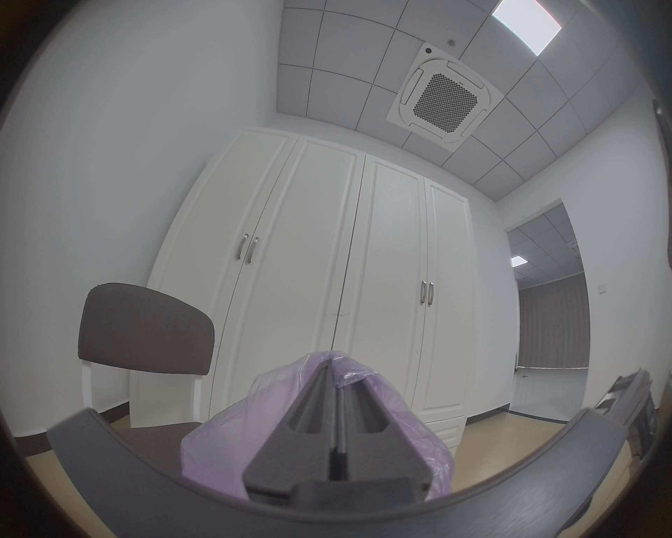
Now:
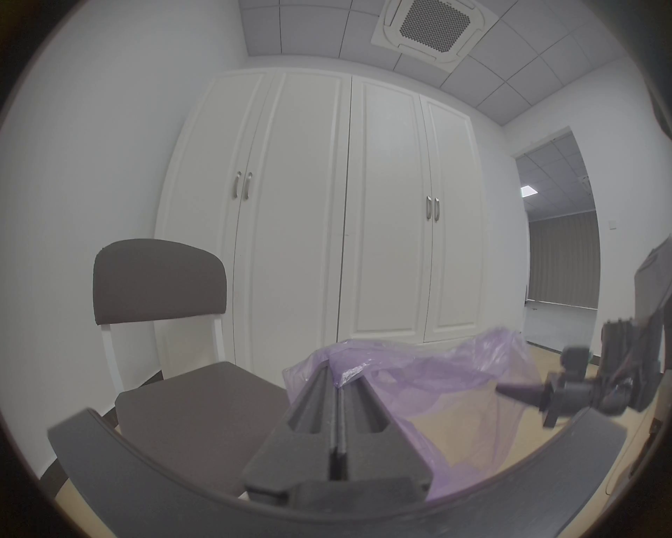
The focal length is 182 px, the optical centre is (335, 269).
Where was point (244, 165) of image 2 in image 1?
[252, 228]
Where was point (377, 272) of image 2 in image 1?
[367, 354]
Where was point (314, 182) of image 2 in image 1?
[317, 258]
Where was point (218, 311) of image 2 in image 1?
[200, 373]
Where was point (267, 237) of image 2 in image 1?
[263, 305]
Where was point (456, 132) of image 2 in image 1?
[454, 215]
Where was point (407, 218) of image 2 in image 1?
[402, 301]
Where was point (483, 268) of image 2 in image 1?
[473, 349]
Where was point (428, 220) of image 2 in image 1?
[422, 304]
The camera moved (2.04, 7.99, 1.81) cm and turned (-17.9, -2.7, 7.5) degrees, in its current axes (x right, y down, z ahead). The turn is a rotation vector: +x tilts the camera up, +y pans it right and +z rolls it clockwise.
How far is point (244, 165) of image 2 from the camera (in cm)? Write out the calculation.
Same point in image 1: (252, 228)
Lens distortion: too large to triangulate
Estimated depth ≈ 60.9 cm
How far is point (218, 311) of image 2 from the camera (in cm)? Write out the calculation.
Same point in image 1: (200, 373)
Lens distortion: too large to triangulate
Estimated depth ≈ 50.4 cm
